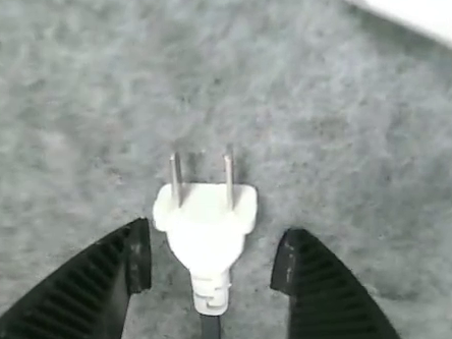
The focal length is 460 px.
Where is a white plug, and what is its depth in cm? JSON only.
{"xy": [207, 219], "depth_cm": 11.1}
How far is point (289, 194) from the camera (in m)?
0.12
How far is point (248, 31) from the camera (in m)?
0.10
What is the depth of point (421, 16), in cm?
7.5
